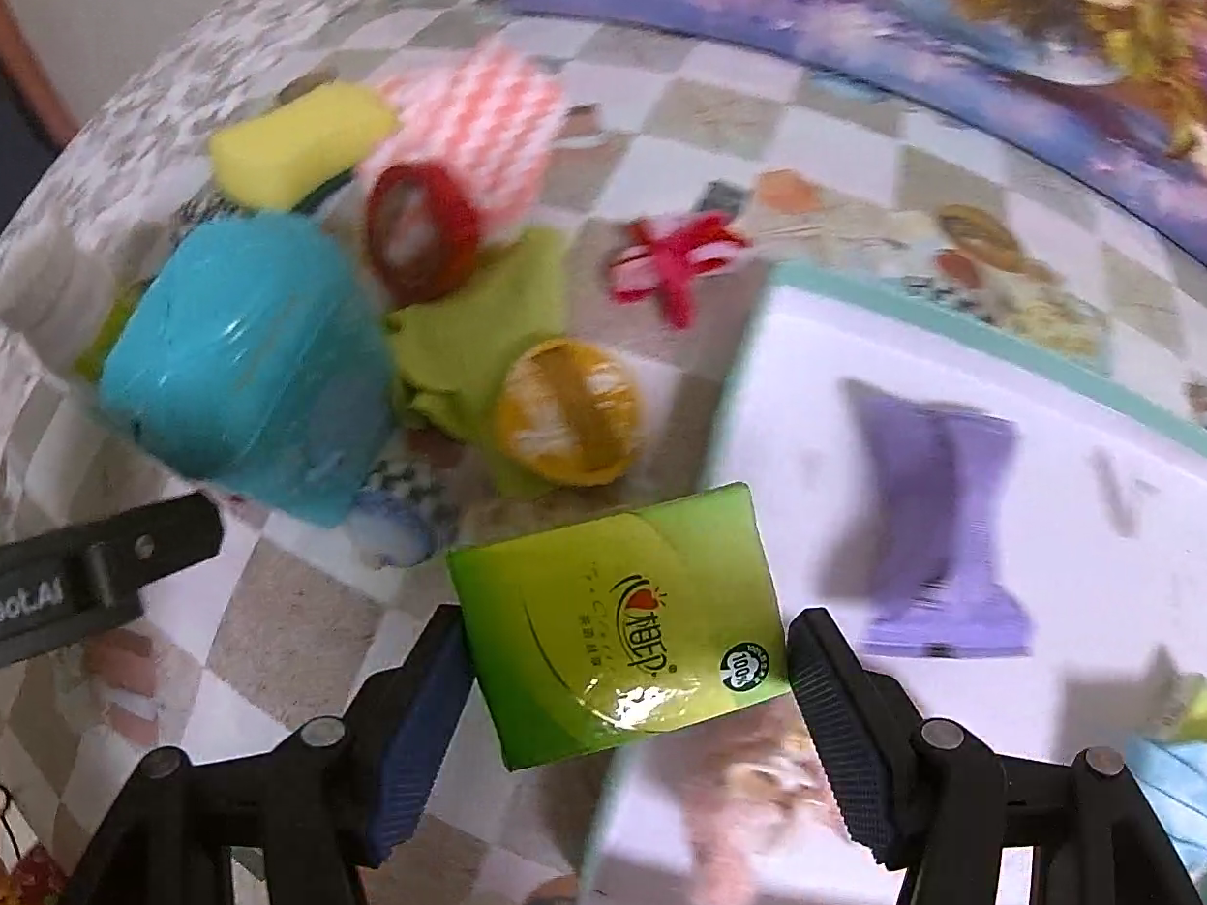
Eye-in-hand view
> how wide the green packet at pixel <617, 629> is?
6.1 centimeters, roughly.
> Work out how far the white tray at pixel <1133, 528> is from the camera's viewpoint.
That's 18.9 centimeters.
